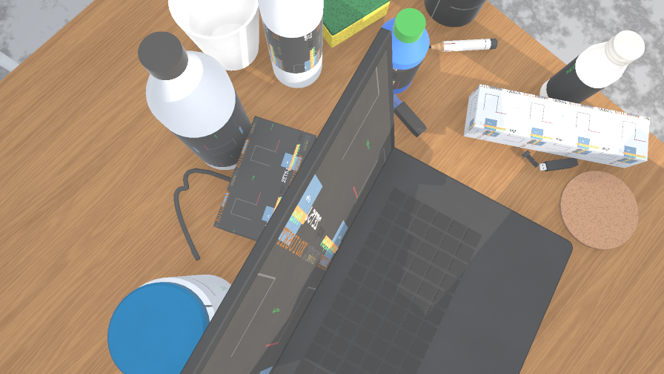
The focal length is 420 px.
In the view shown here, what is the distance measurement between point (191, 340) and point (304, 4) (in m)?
0.288

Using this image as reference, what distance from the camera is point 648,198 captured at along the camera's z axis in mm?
502

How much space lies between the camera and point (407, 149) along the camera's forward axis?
0.503 metres

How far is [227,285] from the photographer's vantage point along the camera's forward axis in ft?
1.462

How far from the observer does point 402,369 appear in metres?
0.446

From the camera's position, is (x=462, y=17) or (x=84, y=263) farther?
(x=462, y=17)

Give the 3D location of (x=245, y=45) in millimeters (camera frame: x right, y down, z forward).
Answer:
(-93, -153, 458)

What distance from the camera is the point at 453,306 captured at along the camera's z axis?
1.509ft

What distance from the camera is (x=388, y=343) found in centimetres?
45.0

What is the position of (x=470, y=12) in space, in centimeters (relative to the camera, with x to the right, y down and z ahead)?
(16.3, -20.5, 49.9)

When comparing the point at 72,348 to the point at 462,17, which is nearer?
the point at 72,348

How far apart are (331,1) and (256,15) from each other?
0.112m

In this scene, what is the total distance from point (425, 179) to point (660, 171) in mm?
288

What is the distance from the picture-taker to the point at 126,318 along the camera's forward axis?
322mm

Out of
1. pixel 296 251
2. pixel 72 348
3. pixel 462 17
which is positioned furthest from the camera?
pixel 462 17

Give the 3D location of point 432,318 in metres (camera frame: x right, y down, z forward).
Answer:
(0.108, 0.141, 0.456)

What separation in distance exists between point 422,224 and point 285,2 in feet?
0.881

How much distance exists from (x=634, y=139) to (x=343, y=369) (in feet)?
1.343

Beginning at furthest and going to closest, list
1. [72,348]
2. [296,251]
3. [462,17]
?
1. [462,17]
2. [72,348]
3. [296,251]

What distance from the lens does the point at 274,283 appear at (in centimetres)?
30.5

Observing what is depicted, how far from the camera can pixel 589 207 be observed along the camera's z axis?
0.493 metres

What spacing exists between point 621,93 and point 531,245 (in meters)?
1.002
